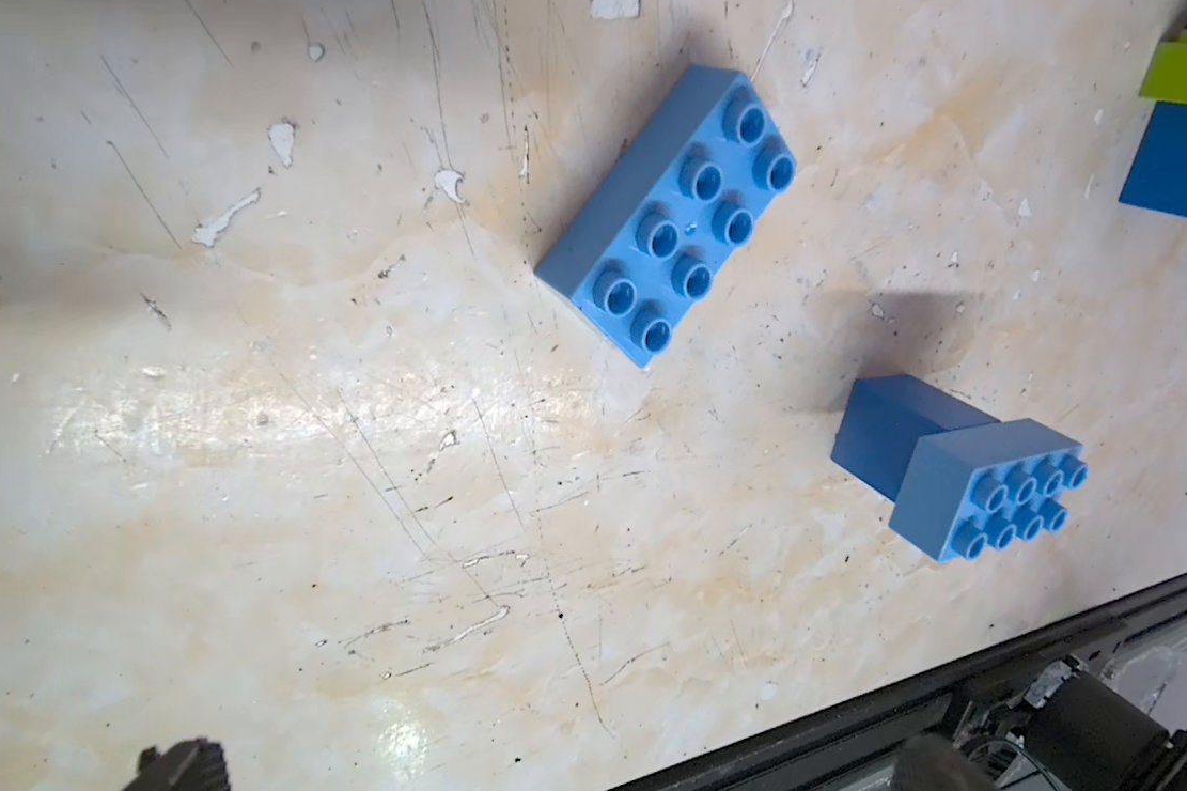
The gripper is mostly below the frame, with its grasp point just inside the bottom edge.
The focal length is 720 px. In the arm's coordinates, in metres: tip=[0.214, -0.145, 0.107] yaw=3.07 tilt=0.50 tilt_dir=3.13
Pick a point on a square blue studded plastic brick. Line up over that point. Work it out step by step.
Square blue studded plastic brick: at (666, 220)
Where the gripper would land: (354, 440)
Gap right in the picture ≈ 0.071 m
Gap up in the picture ≈ 0.047 m
Picture right, in the arm's axes = (cos(yaw), sin(yaw)) = (cos(3.07), sin(3.07)) = (-0.997, 0.072)
Picture up, in the arm's axes = (-sin(yaw), cos(yaw)) = (-0.072, -0.997)
Move = gap right × picture right + gap up × picture up = 0.071 × (-0.997, 0.072) + 0.047 × (-0.072, -0.997) = (-0.074, -0.042) m
New position = tip + move = (0.214, -0.145) + (-0.074, -0.042) = (0.140, -0.187) m
Length of the move = √((-0.074)² + (-0.042)²) = 0.085 m
Lined up to begin with (within 0.02 m)? 0.085 ≥ 0.02, so no
